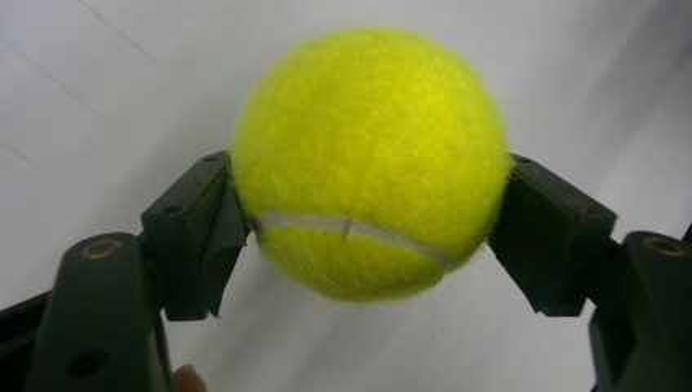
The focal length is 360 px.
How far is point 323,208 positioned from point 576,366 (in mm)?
210

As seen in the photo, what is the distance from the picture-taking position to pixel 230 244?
3.21 inches

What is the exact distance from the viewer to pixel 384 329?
0.170m

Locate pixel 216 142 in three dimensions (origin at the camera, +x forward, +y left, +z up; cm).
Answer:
(15.4, 5.7, 2.3)

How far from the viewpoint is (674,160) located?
0.213 m

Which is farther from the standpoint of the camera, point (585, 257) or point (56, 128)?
point (56, 128)

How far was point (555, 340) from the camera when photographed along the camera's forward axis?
193mm

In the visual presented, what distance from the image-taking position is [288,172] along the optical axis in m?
0.063

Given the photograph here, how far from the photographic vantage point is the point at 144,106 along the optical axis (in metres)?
0.148

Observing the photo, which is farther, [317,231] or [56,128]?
[56,128]

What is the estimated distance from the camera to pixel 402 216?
61 mm

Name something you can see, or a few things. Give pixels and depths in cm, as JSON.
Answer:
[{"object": "ball", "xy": [368, 164], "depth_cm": 5.8}]

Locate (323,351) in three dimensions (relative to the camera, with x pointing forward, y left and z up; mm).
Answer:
(164, 10, -72)

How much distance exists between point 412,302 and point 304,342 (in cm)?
5.5

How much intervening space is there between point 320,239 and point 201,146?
110 millimetres

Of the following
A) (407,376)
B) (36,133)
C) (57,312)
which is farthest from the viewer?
(407,376)

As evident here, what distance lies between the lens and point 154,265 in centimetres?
7.3

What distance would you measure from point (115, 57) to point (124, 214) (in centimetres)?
6.5
